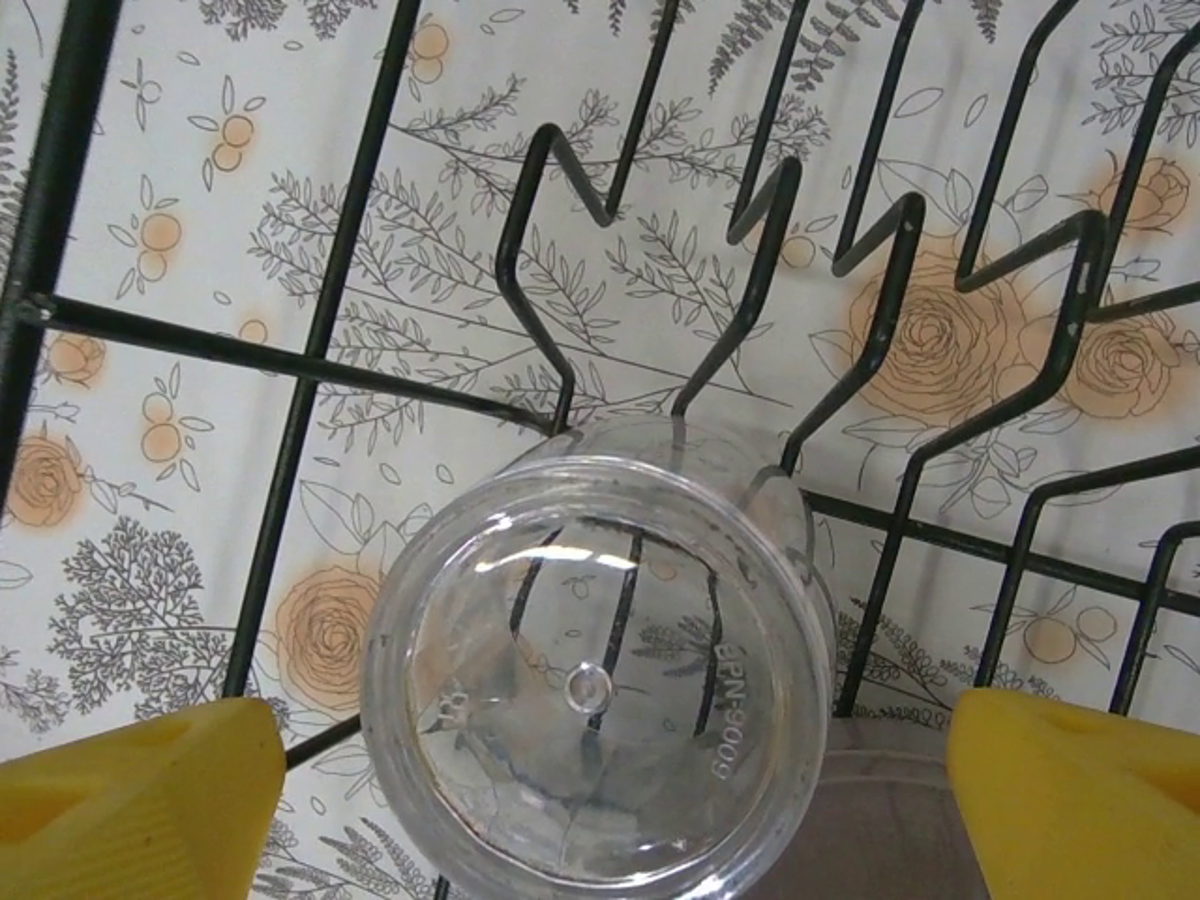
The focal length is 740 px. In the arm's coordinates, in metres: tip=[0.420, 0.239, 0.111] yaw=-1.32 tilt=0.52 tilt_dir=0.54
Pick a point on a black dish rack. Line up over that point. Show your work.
Black dish rack: pixel (34, 308)
Where the gripper would land: (670, 611)
Offset right in the image ≈ -0.065 m
Offset up in the image ≈ 0.053 m
Image right, in the arm's axes = (cos(yaw), sin(yaw)) = (cos(-1.32), sin(-1.32)) = (0.248, -0.969)
Image up, in the arm's axes = (-sin(yaw), cos(yaw)) = (0.969, 0.248)
Move = offset right × image right + offset up × image up = -0.065 × (0.248, -0.969) + 0.053 × (0.969, 0.248) = (0.035, 0.076) m
Goal = tip + move = (0.420, 0.239) + (0.035, 0.076) = (0.455, 0.315) m
Distance to move = √(0.035² + 0.076²) = 0.084 m
Lined up before moving (within 0.02 m)? 0.084 ≥ 0.02, so no
